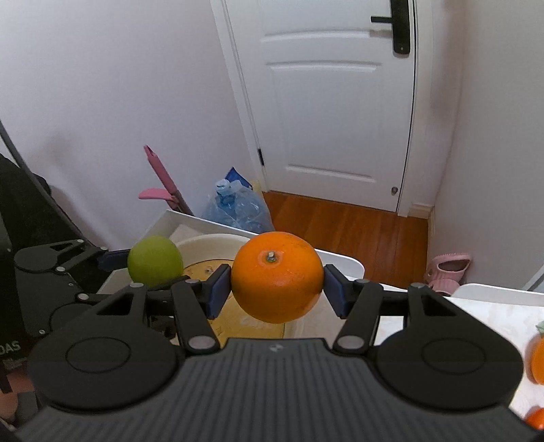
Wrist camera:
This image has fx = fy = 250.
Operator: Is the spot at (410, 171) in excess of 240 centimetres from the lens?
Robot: No.
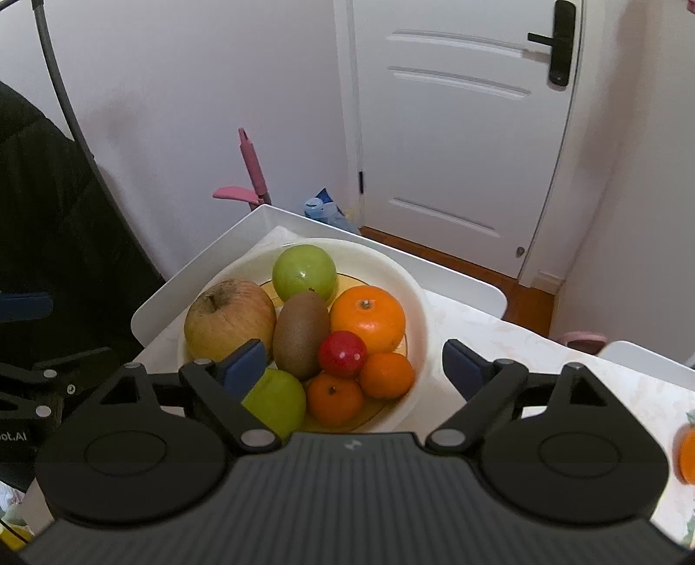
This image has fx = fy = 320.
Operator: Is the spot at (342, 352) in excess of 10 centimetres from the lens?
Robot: Yes.
